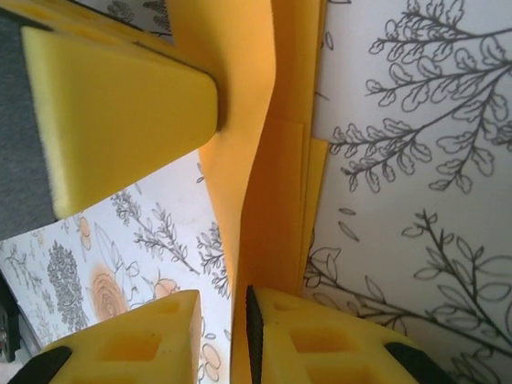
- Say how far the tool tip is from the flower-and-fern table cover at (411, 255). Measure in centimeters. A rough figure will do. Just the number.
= 5
